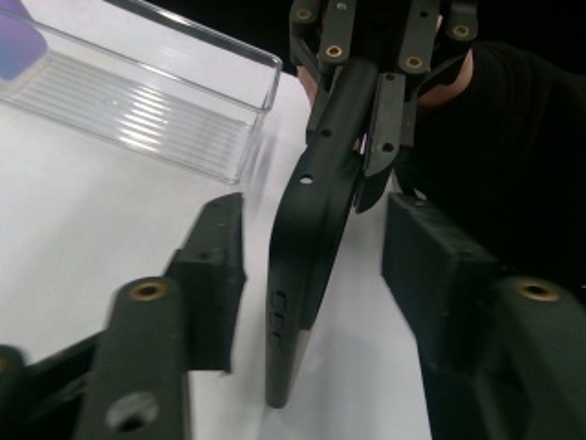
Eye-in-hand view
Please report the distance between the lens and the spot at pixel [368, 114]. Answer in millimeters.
About 126 mm.

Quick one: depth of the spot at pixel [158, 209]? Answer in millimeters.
About 276 mm.

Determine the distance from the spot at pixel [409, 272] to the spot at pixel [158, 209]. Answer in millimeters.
About 220 mm.

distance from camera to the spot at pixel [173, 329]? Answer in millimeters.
About 61 mm.

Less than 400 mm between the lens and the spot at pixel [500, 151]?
Yep.

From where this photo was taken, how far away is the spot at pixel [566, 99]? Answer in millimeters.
About 295 mm.

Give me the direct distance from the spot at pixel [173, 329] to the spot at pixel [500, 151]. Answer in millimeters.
About 297 mm.

